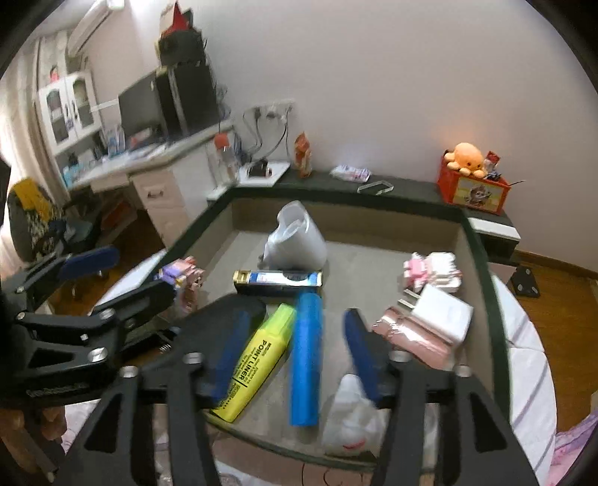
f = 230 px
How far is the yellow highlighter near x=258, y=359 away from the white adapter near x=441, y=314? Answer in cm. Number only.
13.9
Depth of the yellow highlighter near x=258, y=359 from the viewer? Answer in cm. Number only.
15.1
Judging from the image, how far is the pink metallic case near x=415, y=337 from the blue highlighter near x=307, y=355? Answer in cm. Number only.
6.9
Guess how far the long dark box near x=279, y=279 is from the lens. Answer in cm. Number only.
19.5
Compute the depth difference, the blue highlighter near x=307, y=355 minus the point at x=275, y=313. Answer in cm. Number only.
-3.6
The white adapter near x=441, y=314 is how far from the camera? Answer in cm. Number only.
14.3
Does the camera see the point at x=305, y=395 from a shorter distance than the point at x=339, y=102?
Yep
